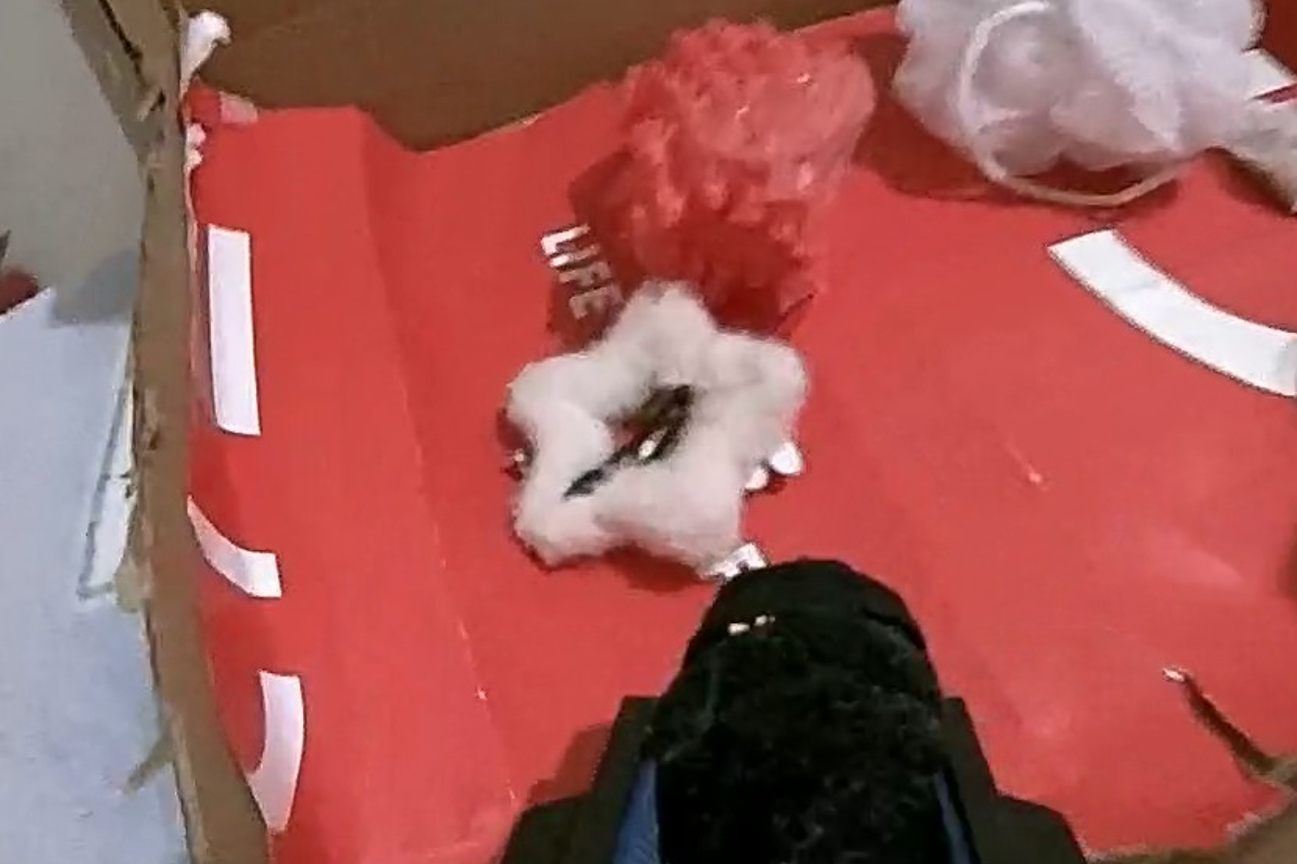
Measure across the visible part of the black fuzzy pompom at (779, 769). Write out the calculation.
True size ≈ 3.1 cm
Endpoints: (656, 768), (942, 771)
Size in the image = sqrt((942 - 656)^2 + (771 - 768)^2) = 286 px
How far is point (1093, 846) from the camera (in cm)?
14.5
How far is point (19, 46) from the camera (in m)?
0.743
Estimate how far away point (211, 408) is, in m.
0.154
